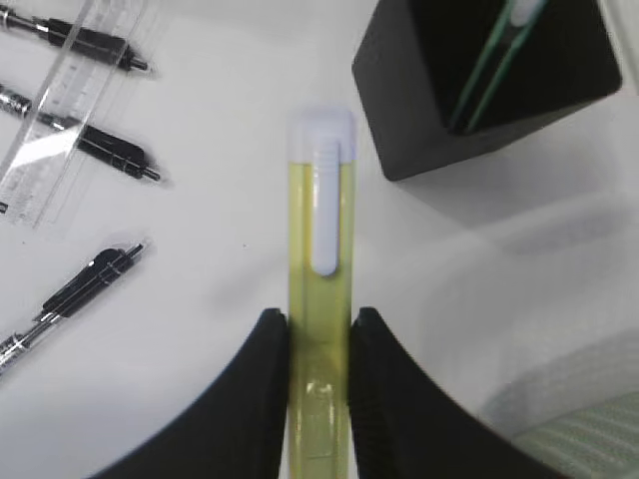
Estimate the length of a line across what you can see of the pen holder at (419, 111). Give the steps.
Real span ~ 12.0 cm
Edges: (361, 99), (604, 23)
Apparent span = sqrt((604 - 361)**2 + (99 - 23)**2) = 255 px
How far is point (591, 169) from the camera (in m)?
0.293
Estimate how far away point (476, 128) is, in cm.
18.0
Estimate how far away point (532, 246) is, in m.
0.286
